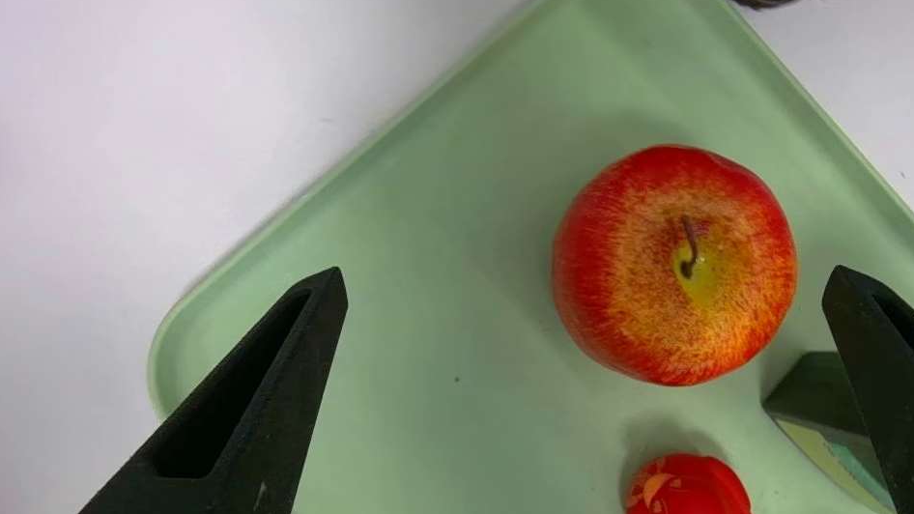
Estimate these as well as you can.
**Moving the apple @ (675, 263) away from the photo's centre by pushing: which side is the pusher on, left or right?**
left

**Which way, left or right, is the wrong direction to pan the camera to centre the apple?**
left

